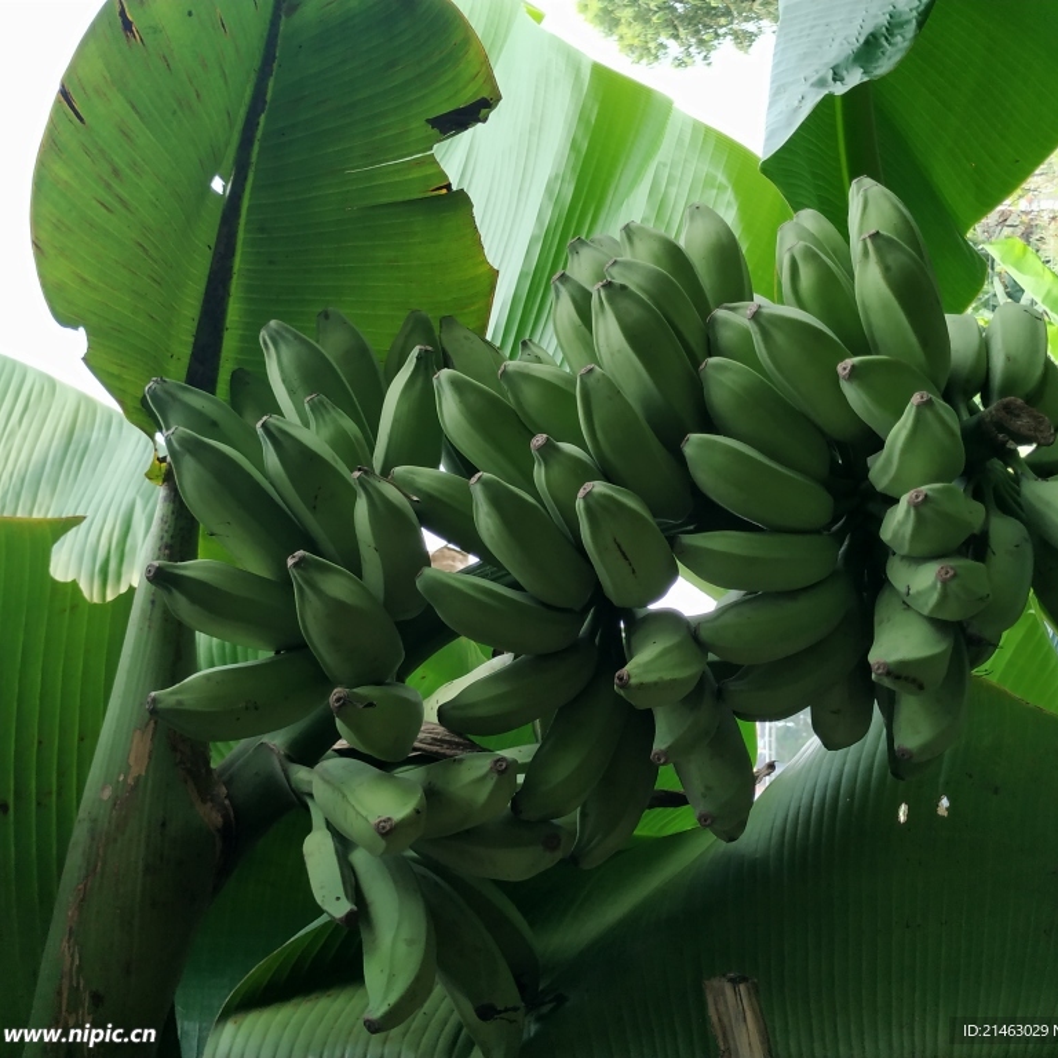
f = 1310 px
The green banana @ [393, 940] — depth?
82.7 cm
In the real world, how wide is the unripe banana @ [243, 697]?
4.7 cm
width of the green banana @ [393, 940]?
4.7 cm
Please tell me the depth of the unripe banana @ [243, 697] as seen from the camera.
86.0 cm
